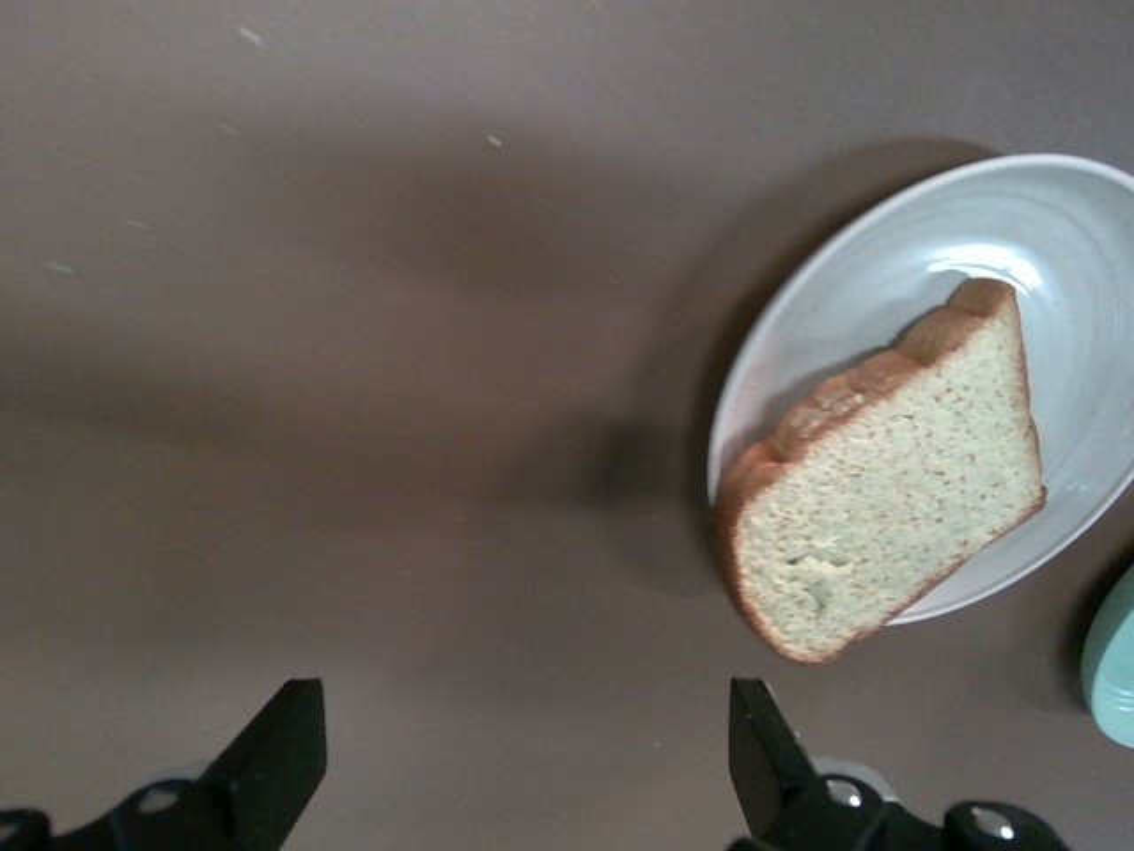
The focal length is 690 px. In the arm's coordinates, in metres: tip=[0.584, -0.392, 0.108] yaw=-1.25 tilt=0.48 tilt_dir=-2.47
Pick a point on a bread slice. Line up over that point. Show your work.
Bread slice: at (886, 479)
Spot straight below the gripper: (491, 445)
Error right in the picture ~ 0.142 m
Error up in the picture ~ -0.008 m
Picture right, in the arm's axes = (cos(yaw), sin(yaw)) = (cos(-1.25), sin(-1.25)) = (0.315, -0.949)
Picture up, in the arm's axes = (-sin(yaw), cos(yaw)) = (0.949, 0.315)
Move = error right * picture right + error up * picture up = 0.142 * (0.315, -0.949) + (-0.008) * (0.949, 0.315) = (0.037, -0.137) m
New position = tip + move = (0.584, -0.392) + (0.037, -0.137) = (0.621, -0.529) m
Distance to move = sqrt(0.037**2 + (-0.137)**2) = 0.142 m
Lined up before moving (within 0.02 m)? 0.142 >= 0.02, so no
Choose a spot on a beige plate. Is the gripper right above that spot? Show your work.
Beige plate: at (1065, 231)
Spot straight below the gripper: (491, 445)
Error right in the picture ~ 0.216 m
Error up in the picture ~ 0.070 m
Picture right, in the arm's axes = (cos(yaw), sin(yaw)) = (cos(-1.25), sin(-1.25)) = (0.315, -0.949)
Picture up, in the arm's axes = (-sin(yaw), cos(yaw)) = (0.949, 0.315)
Move = error right * picture right + error up * picture up = 0.216 * (0.315, -0.949) + 0.070 * (0.949, 0.315) = (0.134, -0.183) m
New position = tip + move = (0.584, -0.392) + (0.134, -0.183) = (0.718, -0.575) m
Distance to move = sqrt(0.134**2 + (-0.183)**2) = 0.227 m
Lined up (within 0.02 m)? 0.227 >= 0.02, so no
